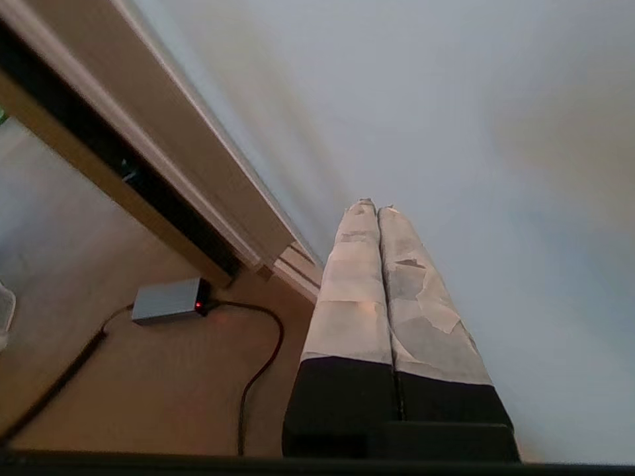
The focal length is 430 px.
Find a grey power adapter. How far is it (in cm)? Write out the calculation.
Pixel: (170, 301)
Endpoints: (133, 307), (209, 295)
Apparent span = √((209 - 133)² + (307 - 295)²) = 77 px
Actual span ≈ 22.1 cm
Distance = focal length × actual span / apparent span = 430 × 22.1 / 77 = 123.4 cm
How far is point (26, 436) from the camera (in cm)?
116.9
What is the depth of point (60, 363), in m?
1.26
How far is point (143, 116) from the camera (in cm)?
76.4
